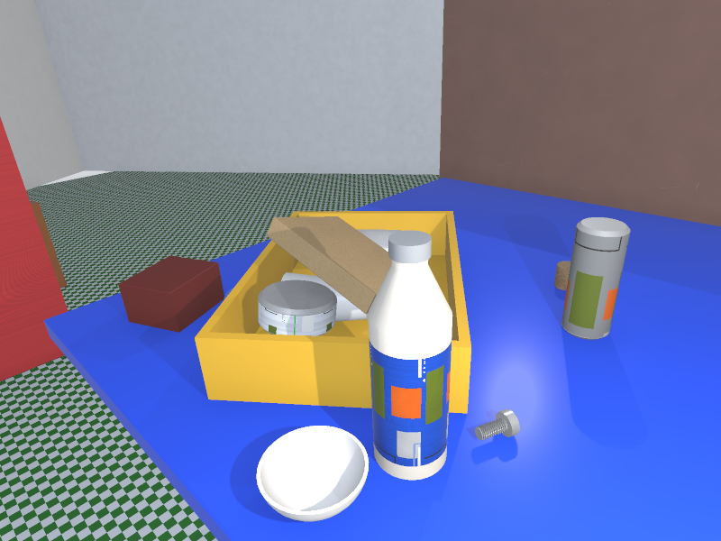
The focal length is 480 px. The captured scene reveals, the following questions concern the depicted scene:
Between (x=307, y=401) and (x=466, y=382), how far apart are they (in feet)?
0.512

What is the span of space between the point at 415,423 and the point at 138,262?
2.512m

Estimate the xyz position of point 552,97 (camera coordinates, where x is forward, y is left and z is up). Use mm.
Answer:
(986, -393, 352)

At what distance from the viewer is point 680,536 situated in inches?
13.35

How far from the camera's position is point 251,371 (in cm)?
47.2

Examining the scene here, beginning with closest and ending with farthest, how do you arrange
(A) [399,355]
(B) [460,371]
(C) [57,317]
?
(A) [399,355]
(B) [460,371]
(C) [57,317]

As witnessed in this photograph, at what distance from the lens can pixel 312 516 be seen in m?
0.337

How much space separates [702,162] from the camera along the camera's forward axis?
84.5 cm

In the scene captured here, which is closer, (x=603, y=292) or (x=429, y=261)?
(x=603, y=292)

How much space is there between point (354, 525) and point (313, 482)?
49mm

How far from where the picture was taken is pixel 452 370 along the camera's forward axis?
0.441m

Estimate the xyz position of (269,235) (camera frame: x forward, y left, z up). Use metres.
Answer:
(0.554, 0.104, 0.040)

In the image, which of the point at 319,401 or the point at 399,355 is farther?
the point at 319,401

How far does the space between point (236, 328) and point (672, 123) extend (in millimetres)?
827

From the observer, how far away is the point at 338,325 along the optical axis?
1.998 ft

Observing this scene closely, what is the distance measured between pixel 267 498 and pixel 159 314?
342 mm

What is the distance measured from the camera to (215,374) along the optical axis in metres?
0.479

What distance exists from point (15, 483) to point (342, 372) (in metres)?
1.281

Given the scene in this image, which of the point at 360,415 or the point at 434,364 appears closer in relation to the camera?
the point at 434,364

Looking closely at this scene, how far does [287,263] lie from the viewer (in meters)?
0.735

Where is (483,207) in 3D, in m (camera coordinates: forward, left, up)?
(1.009, -0.257, 0.131)

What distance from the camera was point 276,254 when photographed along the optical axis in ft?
2.222

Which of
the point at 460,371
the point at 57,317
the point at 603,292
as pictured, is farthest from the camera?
the point at 57,317
